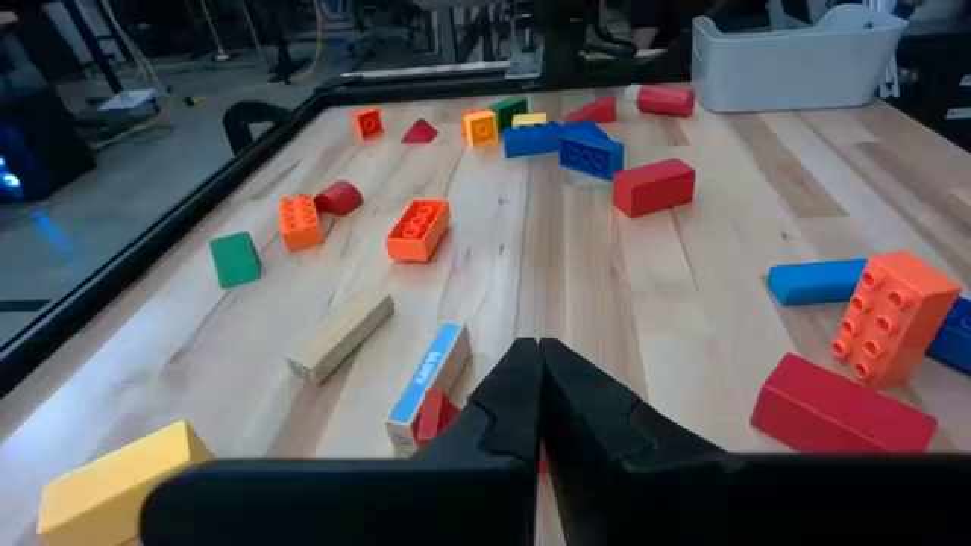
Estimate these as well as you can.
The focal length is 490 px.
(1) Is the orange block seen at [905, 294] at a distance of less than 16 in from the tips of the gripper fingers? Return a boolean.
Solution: True
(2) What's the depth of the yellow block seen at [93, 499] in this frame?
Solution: 8.4 in.
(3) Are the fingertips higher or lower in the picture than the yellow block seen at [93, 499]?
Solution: Higher.
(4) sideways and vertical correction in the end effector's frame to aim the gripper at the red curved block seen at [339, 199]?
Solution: Left by 6.0 in; down by 1.3 in.
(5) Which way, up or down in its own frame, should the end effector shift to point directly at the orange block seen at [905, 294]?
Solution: Down.
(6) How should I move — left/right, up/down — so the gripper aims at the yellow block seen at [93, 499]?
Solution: Left by 7.3 in; down by 4.3 in.
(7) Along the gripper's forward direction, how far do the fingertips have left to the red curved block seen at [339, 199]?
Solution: 14.2 in.
